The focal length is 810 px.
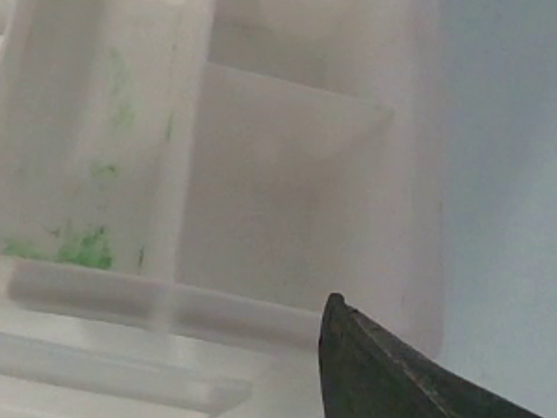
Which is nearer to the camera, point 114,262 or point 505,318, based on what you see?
point 114,262

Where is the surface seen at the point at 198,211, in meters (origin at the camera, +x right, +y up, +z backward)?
(-0.023, -0.001, -0.229)

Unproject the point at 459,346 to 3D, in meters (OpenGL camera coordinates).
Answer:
(0.106, -0.082, -0.501)

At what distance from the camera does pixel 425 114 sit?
210mm

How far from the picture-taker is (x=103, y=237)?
0.763 feet

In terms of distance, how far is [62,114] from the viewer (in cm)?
24.3

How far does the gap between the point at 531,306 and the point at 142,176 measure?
355 mm

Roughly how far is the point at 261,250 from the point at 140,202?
0.040 metres

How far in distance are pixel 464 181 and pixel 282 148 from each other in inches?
13.54

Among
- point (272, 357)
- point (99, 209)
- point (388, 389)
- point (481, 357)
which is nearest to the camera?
point (388, 389)

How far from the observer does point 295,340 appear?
18.5 centimetres

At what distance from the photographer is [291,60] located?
0.904 ft

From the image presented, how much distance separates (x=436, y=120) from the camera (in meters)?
0.210

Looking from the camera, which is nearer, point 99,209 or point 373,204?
point 373,204

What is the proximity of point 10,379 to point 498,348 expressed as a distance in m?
0.345

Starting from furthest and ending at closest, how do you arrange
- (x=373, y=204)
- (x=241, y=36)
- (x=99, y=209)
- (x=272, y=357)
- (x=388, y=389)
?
1. (x=241, y=36)
2. (x=99, y=209)
3. (x=373, y=204)
4. (x=272, y=357)
5. (x=388, y=389)

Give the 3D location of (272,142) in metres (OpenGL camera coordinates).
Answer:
(-0.002, 0.019, -0.230)

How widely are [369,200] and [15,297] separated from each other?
95 mm

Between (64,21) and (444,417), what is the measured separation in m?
0.202

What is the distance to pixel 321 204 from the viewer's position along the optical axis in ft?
0.792

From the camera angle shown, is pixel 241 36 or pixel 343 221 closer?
pixel 343 221

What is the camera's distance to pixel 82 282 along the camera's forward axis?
0.173 meters

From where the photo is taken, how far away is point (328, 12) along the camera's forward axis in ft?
0.882
